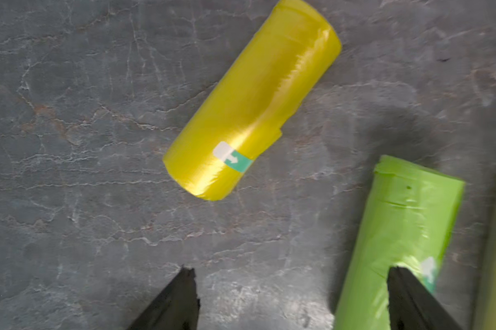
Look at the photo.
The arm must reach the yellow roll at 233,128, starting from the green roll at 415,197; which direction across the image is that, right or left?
left
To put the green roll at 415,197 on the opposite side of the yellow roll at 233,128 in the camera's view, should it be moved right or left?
left
